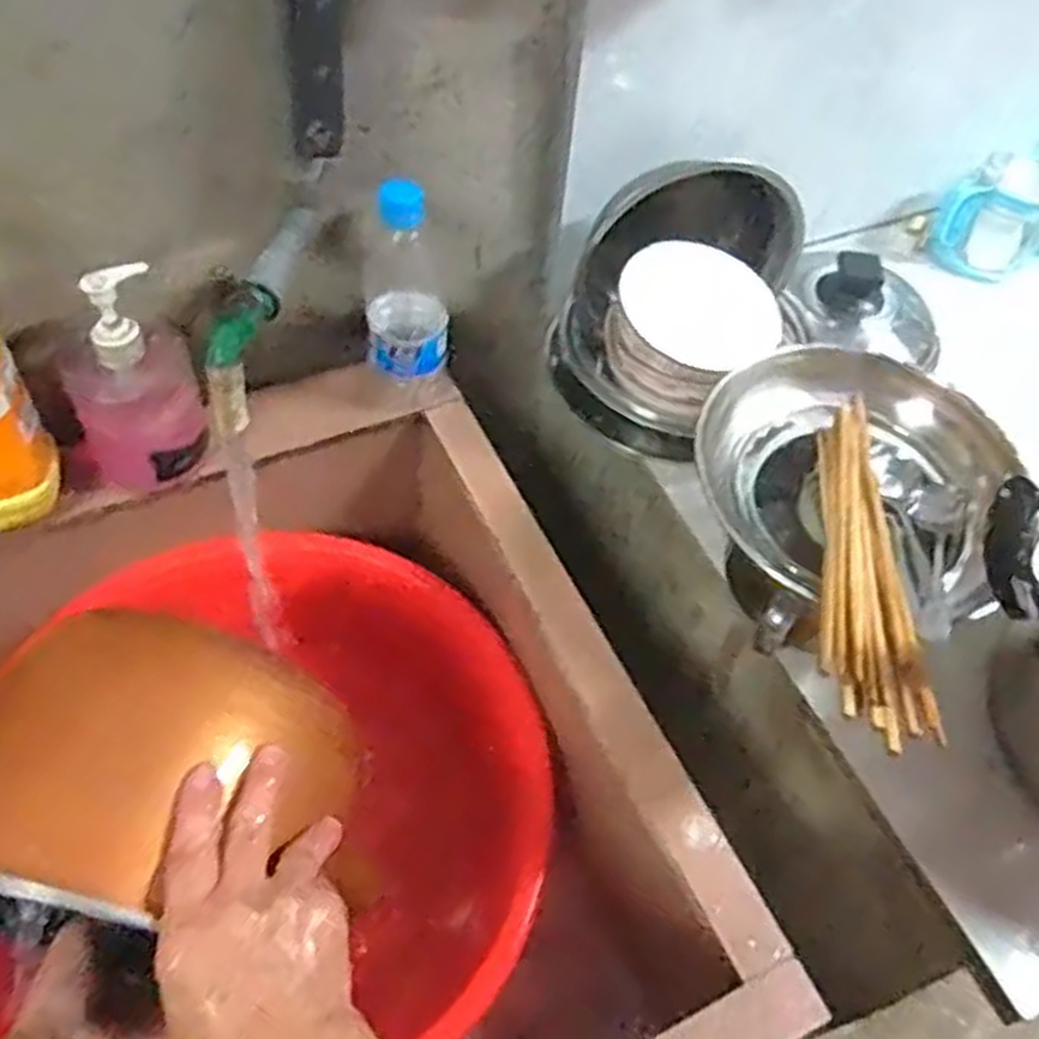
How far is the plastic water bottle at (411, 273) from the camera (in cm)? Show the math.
Opposite edges: (400, 177), (408, 388)
Real size ≈ 16.3 cm
Size in pixels = √((408 - 400)² + (388 - 177)²) = 211 px
Focal length ≈ 940 px
Depth = focal length × real size / size in pixels = 940 × 16.3 / 211 = 72.6 cm
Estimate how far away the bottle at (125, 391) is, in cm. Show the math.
Opposite edges: (109, 267), (150, 491)
Real size ≈ 16.3 cm
Size in pixels = √((150 - 109)² + (491 - 267)²) = 228 px
Depth = focal length × real size / size in pixels = 940 × 16.3 / 228 = 67.2 cm
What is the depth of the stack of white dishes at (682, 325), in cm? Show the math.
Opposite edges: (621, 388), (746, 264)
Real size ≈ 13.7 cm
Size in pixels = √((746 - 621)² + (388 - 264)²) = 176 px
Depth = focal length × real size / size in pixels = 940 × 13.7 / 176 = 73.2 cm
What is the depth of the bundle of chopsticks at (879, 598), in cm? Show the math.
Opposite edges: (821, 431), (899, 754)
Real size ≈ 19.8 cm
Size in pixels = √((899 - 821)² + (754 - 431)²) = 332 px
Depth = focal length × real size / size in pixels = 940 × 19.8 / 332 = 56.1 cm
